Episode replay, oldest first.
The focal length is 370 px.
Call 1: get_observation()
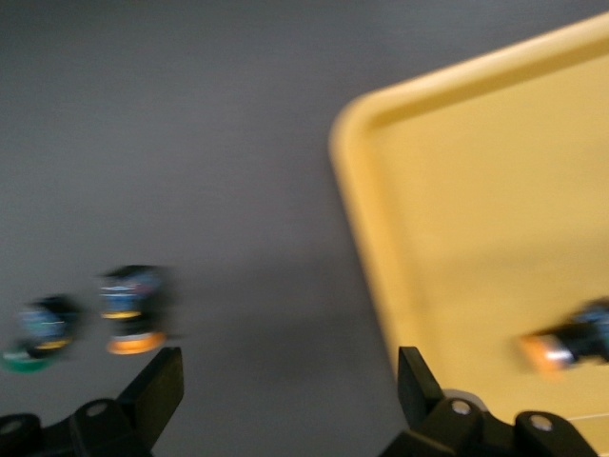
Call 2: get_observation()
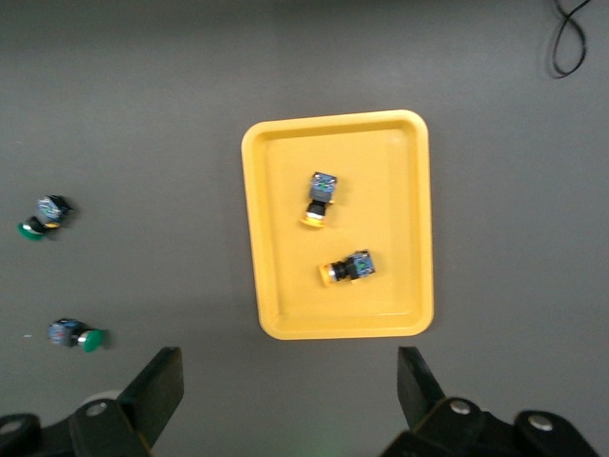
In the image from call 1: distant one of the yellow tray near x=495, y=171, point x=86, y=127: Point x=86, y=127
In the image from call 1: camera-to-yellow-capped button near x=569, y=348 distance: 28.0 centimeters
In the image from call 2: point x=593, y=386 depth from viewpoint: 57.3 centimeters
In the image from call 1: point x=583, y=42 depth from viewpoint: 23.3 centimeters
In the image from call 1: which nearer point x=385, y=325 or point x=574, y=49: Point x=574, y=49
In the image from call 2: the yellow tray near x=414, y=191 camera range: 54.3 centimeters
